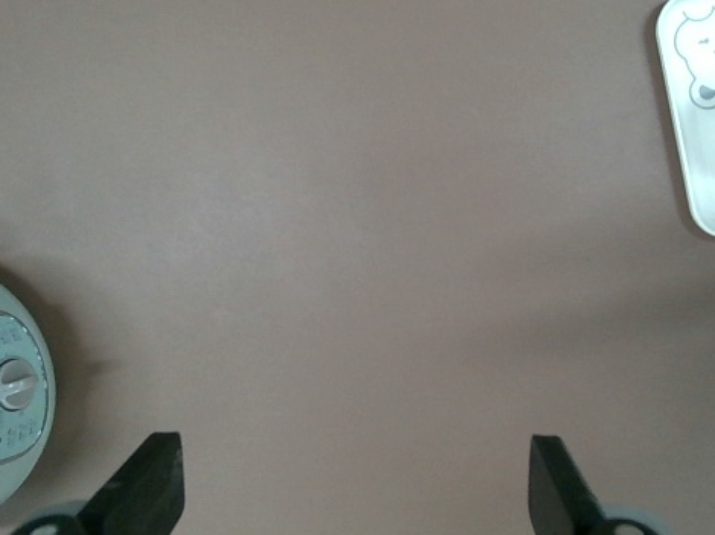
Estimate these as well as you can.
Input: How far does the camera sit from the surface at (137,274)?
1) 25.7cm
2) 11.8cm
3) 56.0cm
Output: 3
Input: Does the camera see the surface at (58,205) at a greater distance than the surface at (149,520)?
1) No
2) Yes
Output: 2
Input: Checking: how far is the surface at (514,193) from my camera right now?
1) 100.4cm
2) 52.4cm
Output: 2
